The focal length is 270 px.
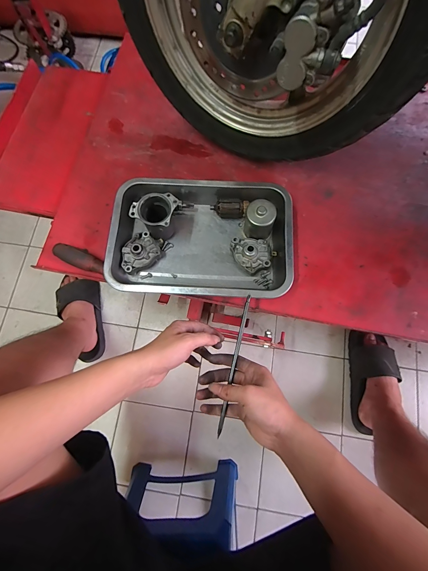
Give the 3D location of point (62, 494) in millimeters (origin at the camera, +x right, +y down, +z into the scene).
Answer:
(-189, 259, 337)

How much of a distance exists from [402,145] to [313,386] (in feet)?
1.997

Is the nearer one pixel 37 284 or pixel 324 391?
pixel 324 391

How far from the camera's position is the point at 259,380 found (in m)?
0.372

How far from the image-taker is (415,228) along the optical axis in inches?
20.35

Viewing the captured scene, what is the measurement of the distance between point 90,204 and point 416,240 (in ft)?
2.047

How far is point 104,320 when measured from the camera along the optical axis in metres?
0.804

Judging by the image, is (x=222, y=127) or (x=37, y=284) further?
(x=37, y=284)

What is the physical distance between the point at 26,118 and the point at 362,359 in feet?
3.223

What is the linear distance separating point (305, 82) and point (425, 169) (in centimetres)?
39.1

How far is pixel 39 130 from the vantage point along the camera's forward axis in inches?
23.09

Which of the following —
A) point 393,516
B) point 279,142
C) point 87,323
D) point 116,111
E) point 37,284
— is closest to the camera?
point 393,516

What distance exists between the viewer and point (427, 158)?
54.4cm

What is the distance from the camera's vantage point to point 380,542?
0.247m

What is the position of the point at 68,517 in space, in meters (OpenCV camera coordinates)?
(-0.181, 0.288, 0.337)

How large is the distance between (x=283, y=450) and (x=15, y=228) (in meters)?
0.998

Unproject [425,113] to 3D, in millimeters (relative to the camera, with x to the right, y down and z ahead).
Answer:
(445, -361, 570)

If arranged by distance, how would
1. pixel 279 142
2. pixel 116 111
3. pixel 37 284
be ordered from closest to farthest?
pixel 279 142 → pixel 116 111 → pixel 37 284

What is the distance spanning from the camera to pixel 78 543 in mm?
338

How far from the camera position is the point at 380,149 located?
546mm

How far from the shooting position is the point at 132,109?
581 mm

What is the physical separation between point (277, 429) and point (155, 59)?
0.580 metres

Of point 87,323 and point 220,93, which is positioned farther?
point 87,323
